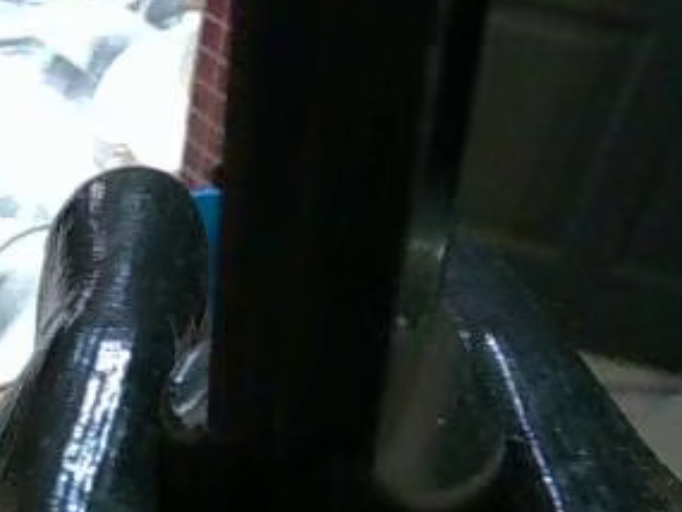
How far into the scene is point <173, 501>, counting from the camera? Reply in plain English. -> Maybe 62 mm.
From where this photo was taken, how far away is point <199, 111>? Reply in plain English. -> Point <199, 111> sits about 1354 mm away.
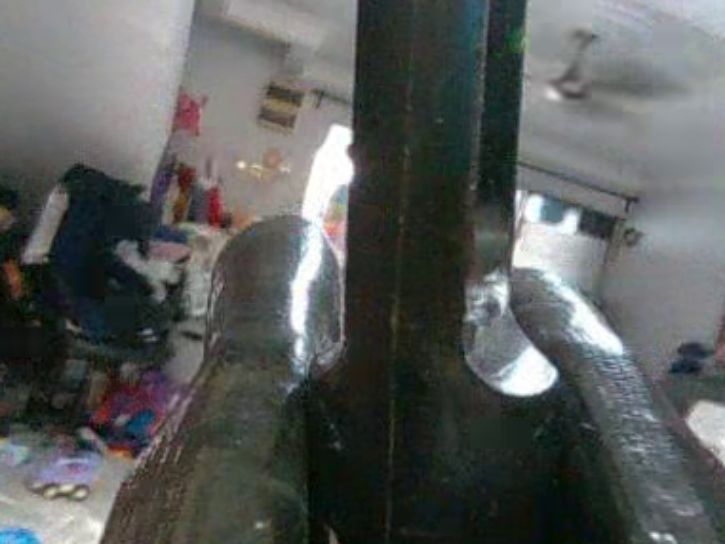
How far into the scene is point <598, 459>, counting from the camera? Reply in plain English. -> Maybe 61 mm.
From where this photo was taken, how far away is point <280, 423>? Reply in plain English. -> Point <280, 423> sits about 63 mm away.
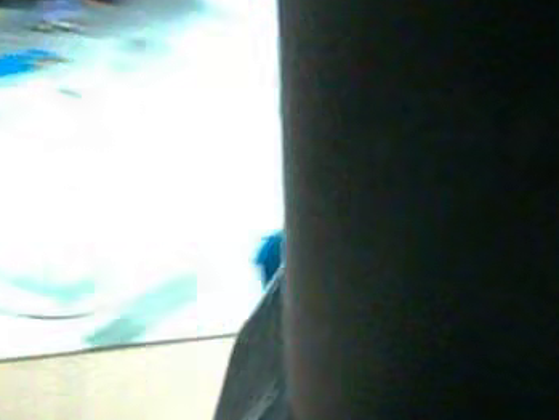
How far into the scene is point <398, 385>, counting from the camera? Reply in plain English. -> Maybe 63 mm.
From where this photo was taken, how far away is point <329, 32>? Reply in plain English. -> Point <329, 32> sits about 54 mm away.
